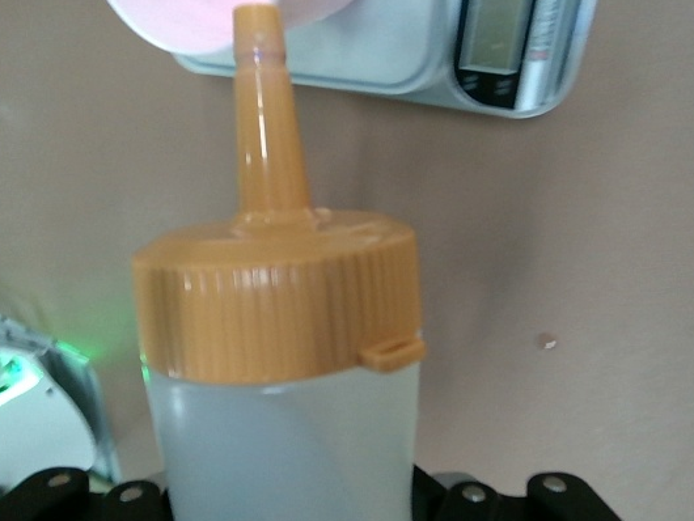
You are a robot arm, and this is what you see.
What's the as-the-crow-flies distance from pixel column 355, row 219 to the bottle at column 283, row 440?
Roughly 218 mm
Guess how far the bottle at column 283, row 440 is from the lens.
Roughly 94 mm
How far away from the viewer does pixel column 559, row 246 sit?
Roughly 253 mm
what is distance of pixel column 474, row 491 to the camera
Roughly 110 mm
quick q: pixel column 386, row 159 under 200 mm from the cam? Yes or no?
No
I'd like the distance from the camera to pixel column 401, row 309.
Roughly 293 mm
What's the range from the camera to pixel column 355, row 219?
Roughly 303 mm
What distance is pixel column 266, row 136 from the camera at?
Roughly 278 mm
